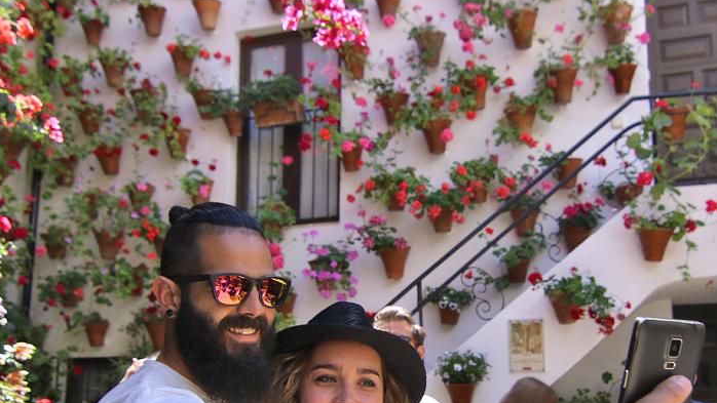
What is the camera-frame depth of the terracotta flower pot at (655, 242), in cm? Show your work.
Edge pixels: (637, 234), (673, 234)
Real size across the line of sight ≈ 26.9 cm
Apparent size = 673 - 637 = 36 px
Focal length ≈ 730 px
Depth = focal length * real size / apparent size = 730 * 26.9 / 36 = 545.5 cm
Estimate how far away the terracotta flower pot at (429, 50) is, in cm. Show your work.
Edge pixels: (429, 25), (429, 68)
Real size across the line of sight ≈ 41.4 cm
Apparent size = 68 - 25 = 43 px
Depth = focal length * real size / apparent size = 730 * 41.4 / 43 = 702.8 cm
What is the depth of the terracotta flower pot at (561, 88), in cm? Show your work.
Edge pixels: (566, 66), (559, 105)
Real size across the line of sight ≈ 36.7 cm
Apparent size = sqrt((566 - 559)^2 + (105 - 66)^2) = 40 px
Depth = focal length * real size / apparent size = 730 * 36.7 / 40 = 669.8 cm
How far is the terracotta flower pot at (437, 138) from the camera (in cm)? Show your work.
Edge pixels: (437, 117), (437, 155)
Real size across the line of sight ≈ 35.2 cm
Apparent size = 155 - 117 = 38 px
Depth = focal length * real size / apparent size = 730 * 35.2 / 38 = 676.2 cm
